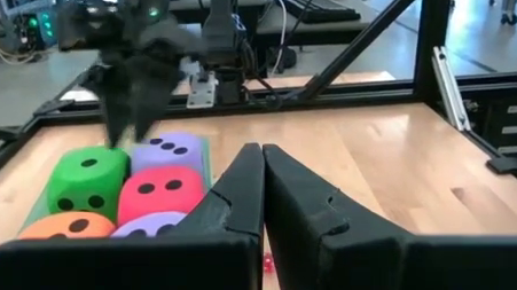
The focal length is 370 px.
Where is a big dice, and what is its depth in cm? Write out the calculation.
Location: (173, 149)
Edge pixels: (133, 153), (203, 154)
Size in the image = √((203 - 133)² + (154 - 153)²) = 70 px
Real size ≈ 8.2 cm
Distance from the camera = focal length × real size / size in the image = 370 × 8.2 / 70 = 43.3 cm
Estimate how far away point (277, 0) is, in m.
1.204
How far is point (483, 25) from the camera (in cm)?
389.5
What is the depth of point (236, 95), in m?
0.705
